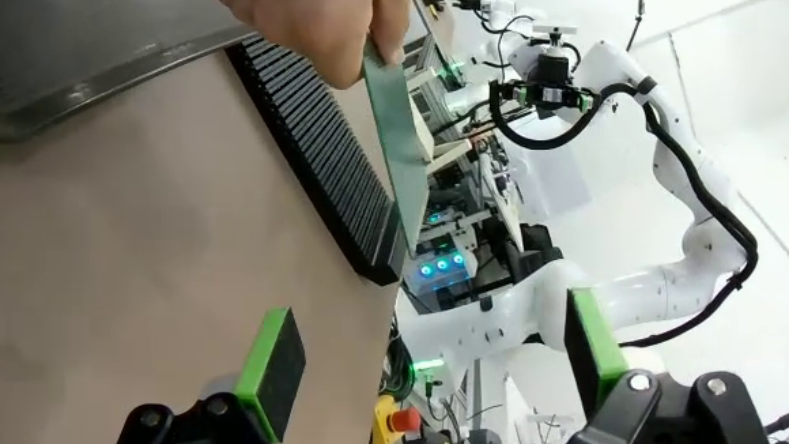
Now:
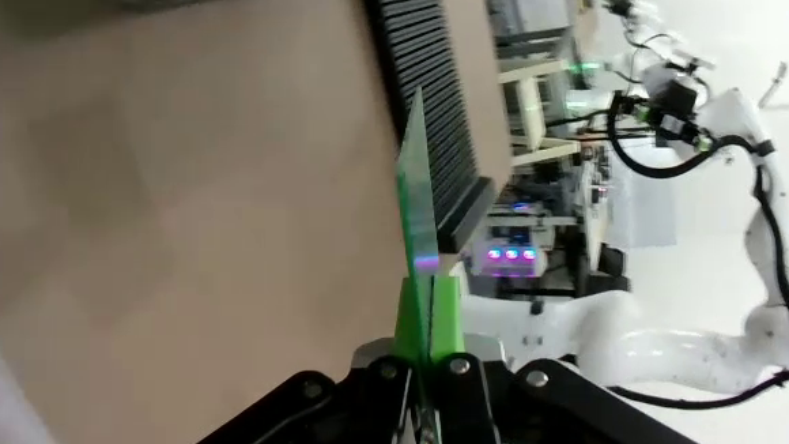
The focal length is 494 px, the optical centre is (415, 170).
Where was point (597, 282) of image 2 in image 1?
[530, 261]
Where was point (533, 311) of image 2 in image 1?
[484, 308]
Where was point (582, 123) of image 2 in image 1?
[467, 120]
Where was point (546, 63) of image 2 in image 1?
[416, 75]
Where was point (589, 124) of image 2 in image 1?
[473, 119]
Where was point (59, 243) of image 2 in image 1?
[49, 389]
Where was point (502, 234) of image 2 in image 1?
[427, 249]
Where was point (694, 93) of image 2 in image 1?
[564, 59]
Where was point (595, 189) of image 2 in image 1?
[499, 177]
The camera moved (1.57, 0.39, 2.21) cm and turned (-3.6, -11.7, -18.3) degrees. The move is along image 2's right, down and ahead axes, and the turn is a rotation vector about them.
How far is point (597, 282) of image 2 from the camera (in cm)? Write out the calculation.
Same point in image 1: (530, 261)
Lens distortion: too large to triangulate
Estimated depth ≈ 327.8 cm
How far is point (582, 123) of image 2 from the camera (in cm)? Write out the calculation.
Same point in image 1: (467, 120)
Lens distortion: small
With the camera's turn undone = (467, 120) rotated by (3.6, 11.7, 18.3) degrees = (591, 122)
Parallax in x = 591 − 582 = 9 px, too small to triangulate
Estimated depth ≈ 242.3 cm
